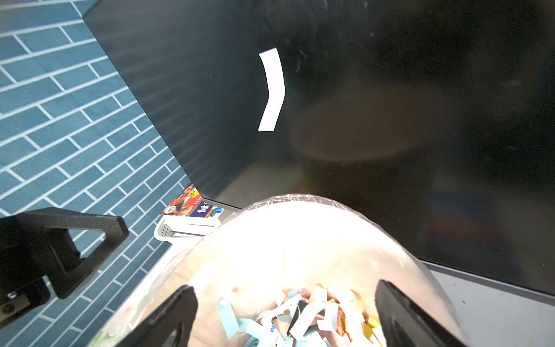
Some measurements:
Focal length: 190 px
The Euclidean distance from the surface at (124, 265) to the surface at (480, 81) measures 894 millimetres.
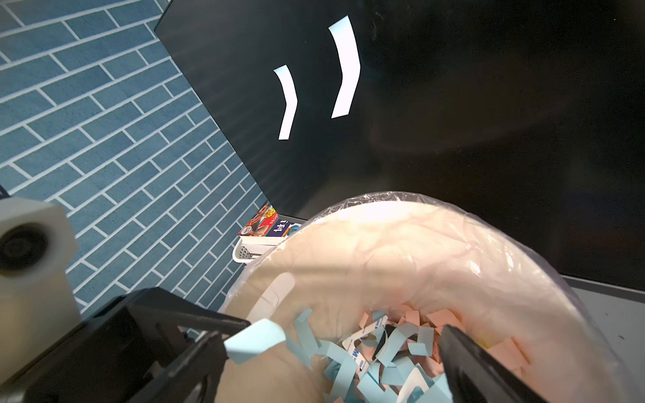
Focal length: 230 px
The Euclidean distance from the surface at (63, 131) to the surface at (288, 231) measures 535 millimetres.
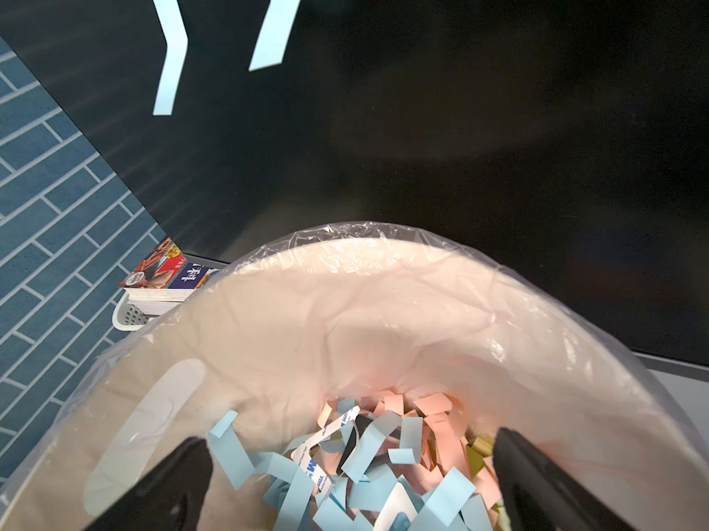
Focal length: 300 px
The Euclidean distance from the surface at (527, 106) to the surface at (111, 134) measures 348 millimetres.
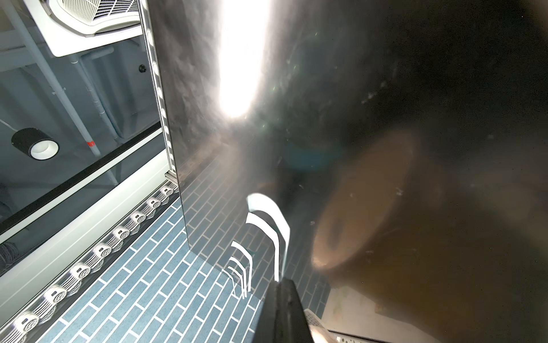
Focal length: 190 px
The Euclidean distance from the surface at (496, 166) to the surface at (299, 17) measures 85 millimetres.
